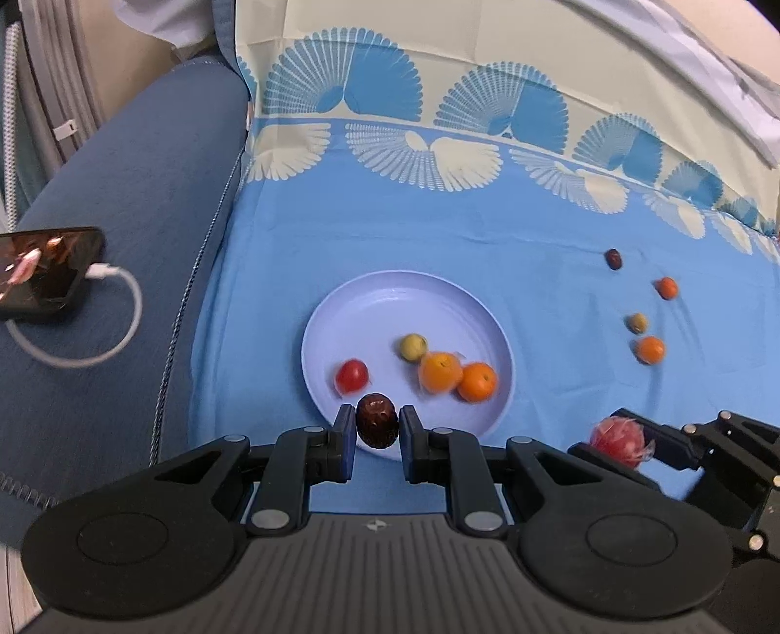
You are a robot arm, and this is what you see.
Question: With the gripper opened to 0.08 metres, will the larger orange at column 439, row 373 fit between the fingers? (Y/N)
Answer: Y

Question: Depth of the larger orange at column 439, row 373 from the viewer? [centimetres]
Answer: about 30.7 centimetres

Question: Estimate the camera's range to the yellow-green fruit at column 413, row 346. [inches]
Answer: about 13.1 inches

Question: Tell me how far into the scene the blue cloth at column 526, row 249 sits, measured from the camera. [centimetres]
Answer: about 46.1 centimetres

